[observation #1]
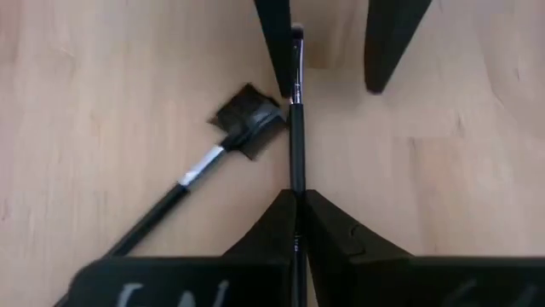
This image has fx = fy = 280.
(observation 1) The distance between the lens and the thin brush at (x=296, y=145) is 4.0 in.
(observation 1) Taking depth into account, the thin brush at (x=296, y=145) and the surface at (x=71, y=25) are 4.1 in apart.
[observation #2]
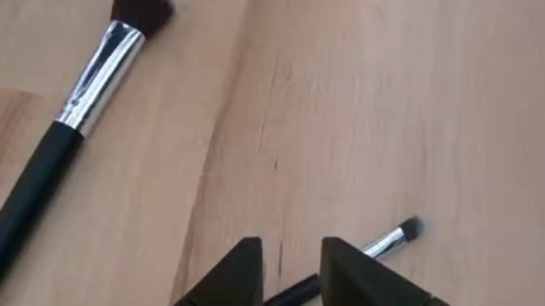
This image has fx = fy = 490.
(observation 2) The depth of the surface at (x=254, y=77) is 7.2 in.
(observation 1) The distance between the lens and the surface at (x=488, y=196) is 4.3 in.
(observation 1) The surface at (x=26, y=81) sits 4.2 in from the camera.
